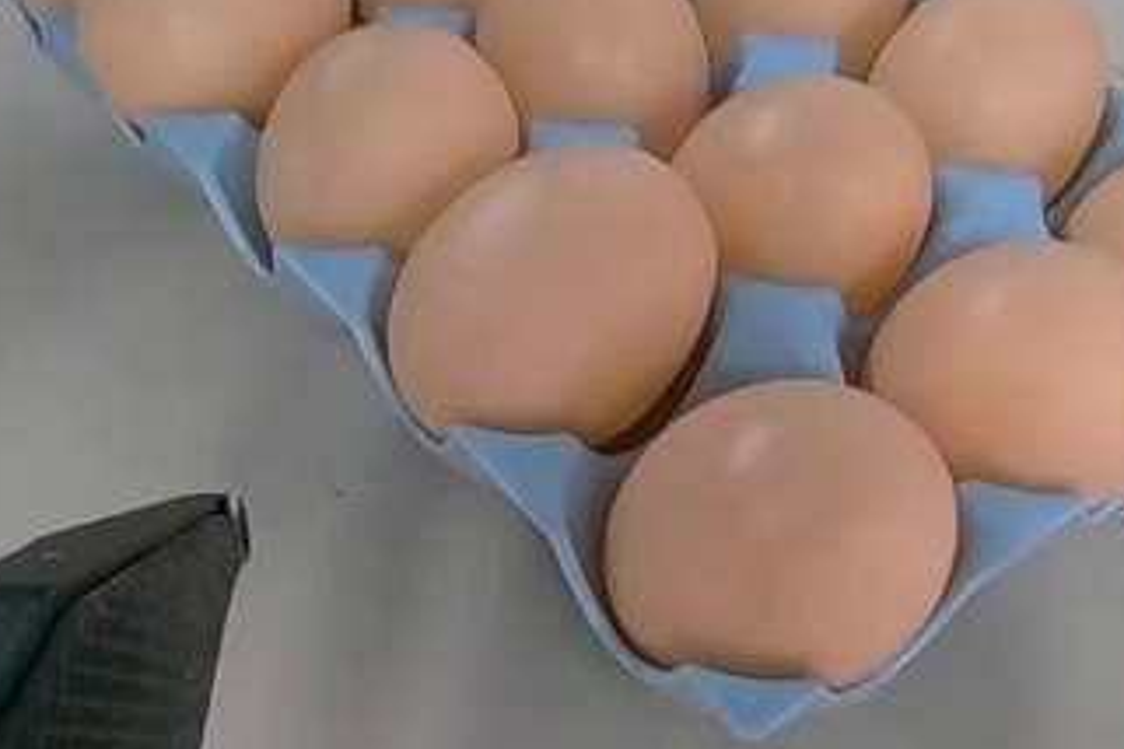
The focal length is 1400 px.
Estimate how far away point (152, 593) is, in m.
0.085
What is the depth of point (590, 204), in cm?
19.5
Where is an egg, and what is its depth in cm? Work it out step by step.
Location: (786, 533)
Edge pixels: (615, 508), (952, 549)
Span in pixels = √((952 - 615)² + (549 - 508)²) = 339 px
Physical span ≈ 4.1 cm
Depth = focal length × physical span / span in pixels = 1400 × 4.1 / 339 = 16.9 cm
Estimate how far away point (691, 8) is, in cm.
25.7
